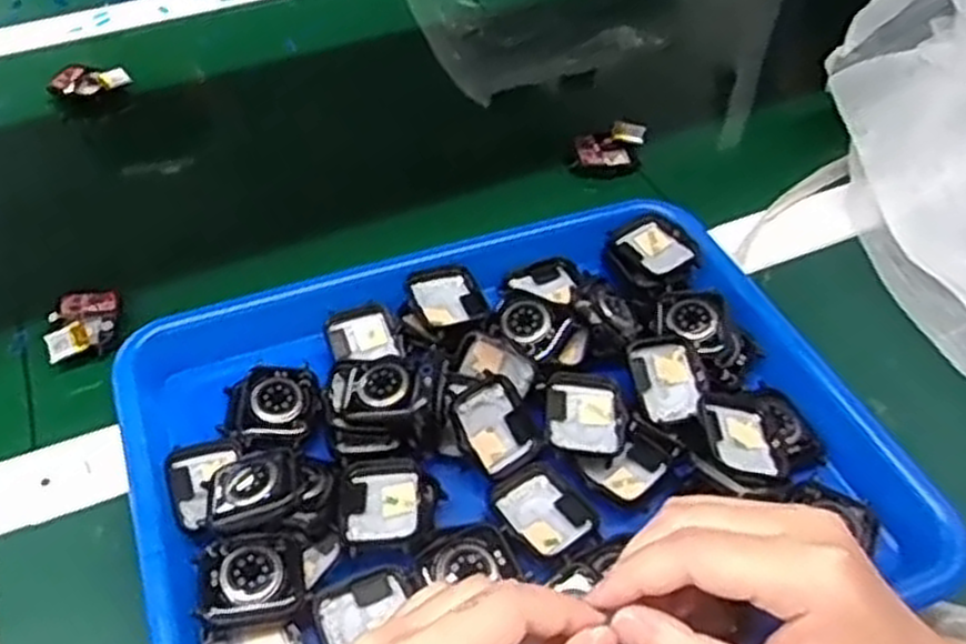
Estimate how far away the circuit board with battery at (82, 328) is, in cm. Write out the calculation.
Edges: (44, 333), (118, 332)
Physical size ≈ 4.1 cm
Size in the image = sqrt((118 - 44)^2 + (333 - 332)^2) = 74 px
Focal length ≈ 890 px
Depth = focal length * physical size / size in the image = 890 * 4.1 / 74 = 49.3 cm
